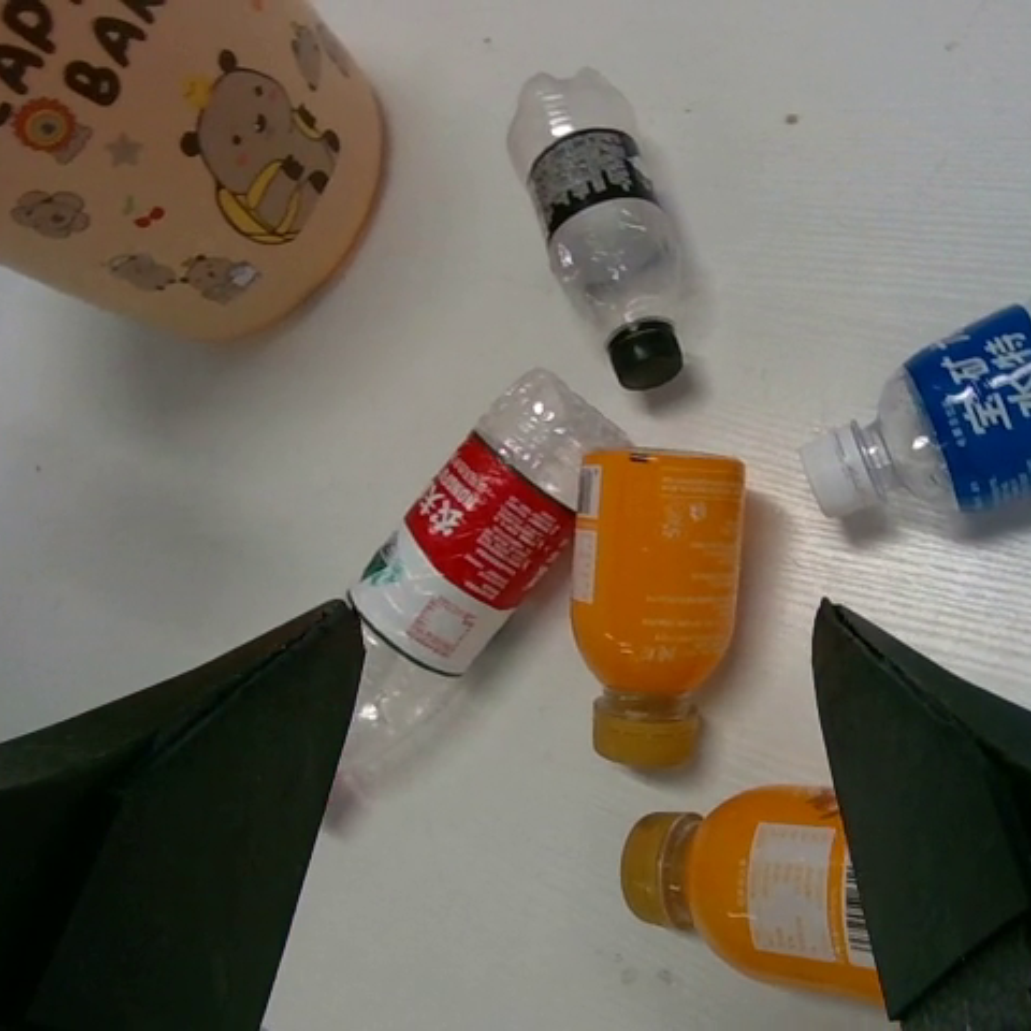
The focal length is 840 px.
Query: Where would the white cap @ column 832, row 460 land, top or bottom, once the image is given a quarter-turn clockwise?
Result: Bottom
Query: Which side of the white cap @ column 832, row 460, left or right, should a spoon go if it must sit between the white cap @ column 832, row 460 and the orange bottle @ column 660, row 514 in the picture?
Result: Left
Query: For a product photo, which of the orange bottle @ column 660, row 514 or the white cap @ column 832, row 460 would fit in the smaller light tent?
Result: The white cap
